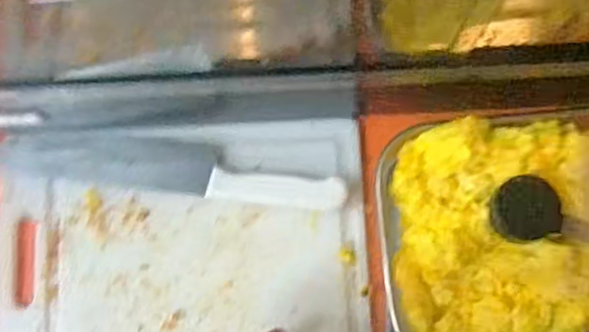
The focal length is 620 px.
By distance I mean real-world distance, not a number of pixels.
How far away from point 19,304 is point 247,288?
220 mm

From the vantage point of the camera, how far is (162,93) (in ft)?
1.99

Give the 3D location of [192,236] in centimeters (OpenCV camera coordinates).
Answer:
(-9.6, 6.8, 58.6)

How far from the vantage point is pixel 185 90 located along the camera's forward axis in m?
0.61

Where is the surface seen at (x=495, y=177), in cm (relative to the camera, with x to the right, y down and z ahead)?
(17.4, 1.1, 53.0)

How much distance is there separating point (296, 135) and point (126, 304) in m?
0.23

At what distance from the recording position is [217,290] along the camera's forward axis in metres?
0.58

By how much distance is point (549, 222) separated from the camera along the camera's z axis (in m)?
0.51

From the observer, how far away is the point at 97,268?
589 mm

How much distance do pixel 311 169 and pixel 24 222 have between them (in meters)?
0.28

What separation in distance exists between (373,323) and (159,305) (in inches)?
7.93

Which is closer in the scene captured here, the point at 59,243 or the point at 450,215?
the point at 450,215

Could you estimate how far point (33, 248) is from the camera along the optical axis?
0.60m

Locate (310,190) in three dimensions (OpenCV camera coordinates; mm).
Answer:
(16, 25, 594)

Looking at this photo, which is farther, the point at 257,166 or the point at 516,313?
the point at 257,166

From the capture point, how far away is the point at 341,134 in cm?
60.8

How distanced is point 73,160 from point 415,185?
322 millimetres

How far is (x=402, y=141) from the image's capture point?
55.7 centimetres

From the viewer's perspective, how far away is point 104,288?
0.59 m

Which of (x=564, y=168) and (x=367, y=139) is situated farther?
(x=367, y=139)

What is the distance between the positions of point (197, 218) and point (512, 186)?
28.6 centimetres
